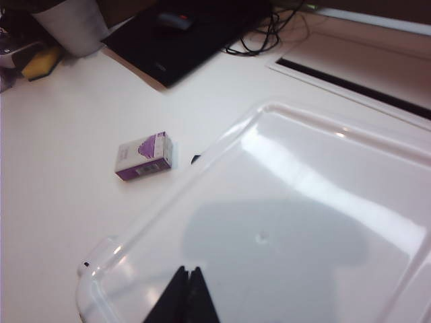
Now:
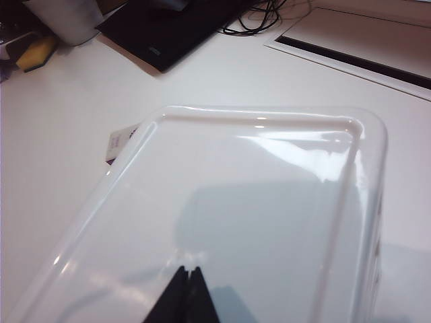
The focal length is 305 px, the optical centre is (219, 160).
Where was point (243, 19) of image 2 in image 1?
[245, 40]
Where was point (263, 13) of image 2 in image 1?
[264, 35]
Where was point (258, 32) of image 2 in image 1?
[259, 53]
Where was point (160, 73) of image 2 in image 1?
[165, 88]
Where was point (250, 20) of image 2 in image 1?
[252, 41]
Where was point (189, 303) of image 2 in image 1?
on the gripper
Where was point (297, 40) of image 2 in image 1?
[297, 63]
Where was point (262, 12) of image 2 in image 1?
[263, 34]
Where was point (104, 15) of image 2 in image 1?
[109, 29]
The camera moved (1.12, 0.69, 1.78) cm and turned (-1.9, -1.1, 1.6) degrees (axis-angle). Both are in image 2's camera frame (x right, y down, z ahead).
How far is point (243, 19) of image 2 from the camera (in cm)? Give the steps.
Match in image 1: (245, 40)
Lens distortion: small
Without the rotation = (245, 40) rotated by (1.9, 1.1, -1.6) degrees = (248, 27)
Shift in y = 27 - 19 = 8 px, too small to triangulate
Depth ≈ 55.7 cm
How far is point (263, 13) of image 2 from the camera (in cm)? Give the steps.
Match in image 1: (264, 35)
Lens distortion: small
Without the rotation = (264, 35) rotated by (1.9, 1.1, -1.6) degrees = (267, 21)
Shift in y = 21 - 13 = 8 px, too small to triangulate
Depth ≈ 54.4 cm
